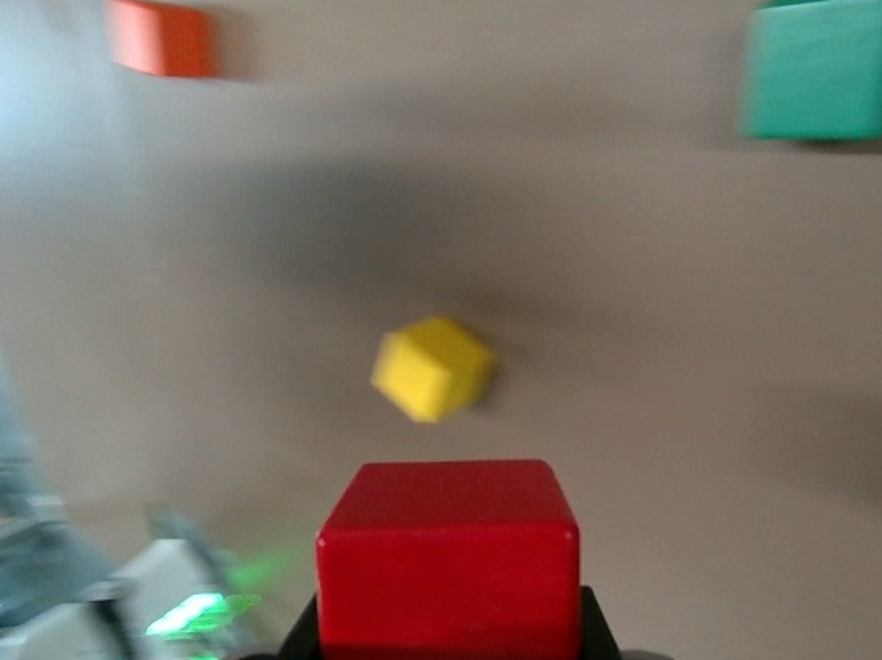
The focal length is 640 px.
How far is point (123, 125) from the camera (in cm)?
63.9
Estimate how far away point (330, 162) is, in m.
0.478
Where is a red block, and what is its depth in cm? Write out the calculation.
Position in the image: (448, 559)
Endpoints: (320, 614), (578, 608)
Apparent size = √((578 - 320)² + (614 - 608)²) = 258 px
True size ≈ 5.1 cm
Depth = focal length × true size / apparent size = 640 × 5.1 / 258 = 12.7 cm
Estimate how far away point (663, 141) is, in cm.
32.8
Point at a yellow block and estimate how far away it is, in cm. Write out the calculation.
Position in the image: (433, 367)
Endpoints: (398, 405), (464, 330)
Apparent size = √((464 - 398)² + (405 - 330)²) = 100 px
True size ≈ 7.0 cm
Depth = focal length × true size / apparent size = 640 × 7.0 / 100 = 44.8 cm
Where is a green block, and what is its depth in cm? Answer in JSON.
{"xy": [827, 56], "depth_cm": 23.5}
